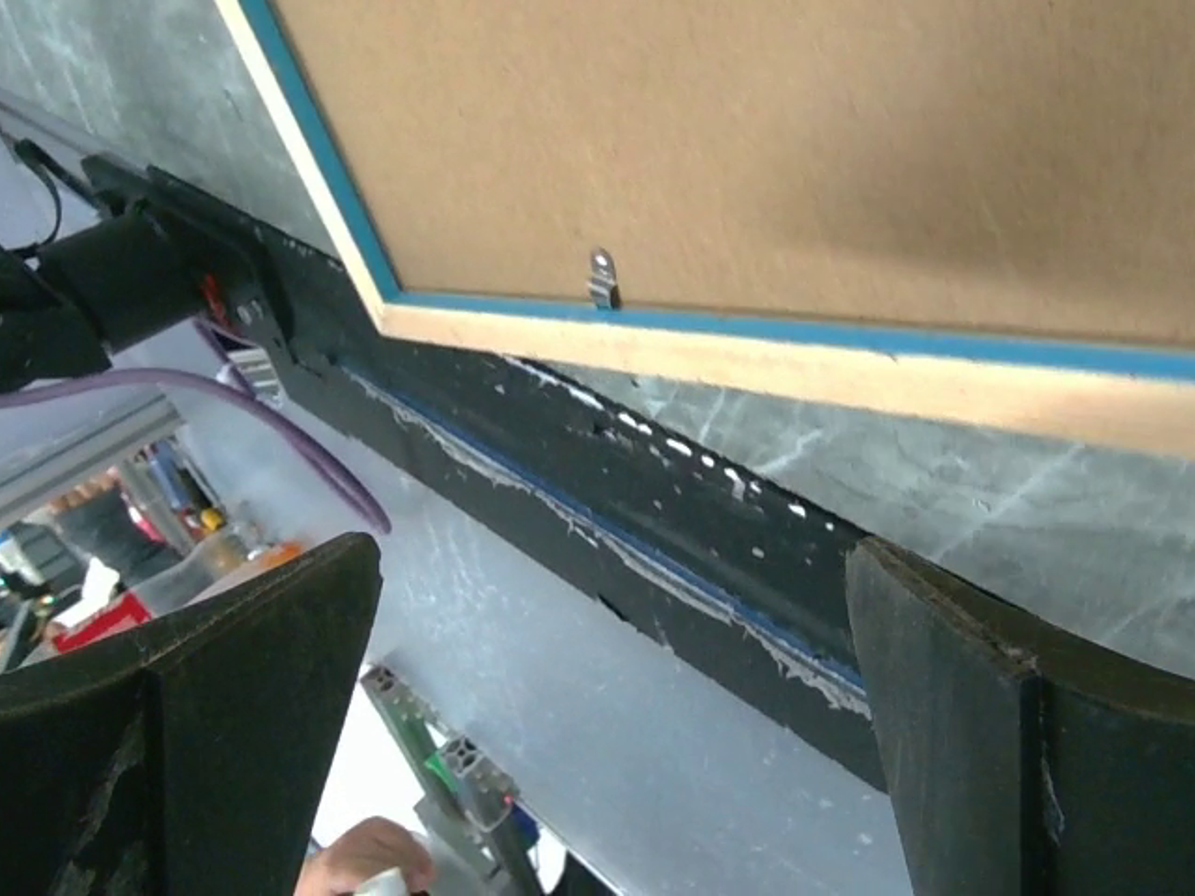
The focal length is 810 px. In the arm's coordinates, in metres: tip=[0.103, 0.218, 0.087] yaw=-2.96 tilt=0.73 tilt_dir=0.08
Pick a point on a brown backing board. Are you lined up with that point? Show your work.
Brown backing board: at (1082, 168)
Spot straight below the gripper: (797, 385)
Error right in the image ≈ 0.036 m
Error up in the image ≈ 0.059 m
Image right, in the arm's axes = (cos(yaw), sin(yaw)) = (cos(-2.96), sin(-2.96)) = (-0.984, -0.181)
Image up, in the arm's axes = (-sin(yaw), cos(yaw)) = (0.181, -0.984)
Move = error right · image right + error up · image up = 0.036 · (-0.984, -0.181) + 0.059 · (0.181, -0.984) = (-0.025, -0.065) m
New position = tip + move = (0.103, 0.218) + (-0.025, -0.065) = (0.078, 0.153) m
Length of the move = √((-0.025)² + (-0.065)²) = 0.070 m
Lined up (within 0.02 m)? 0.070 ≥ 0.02, so no
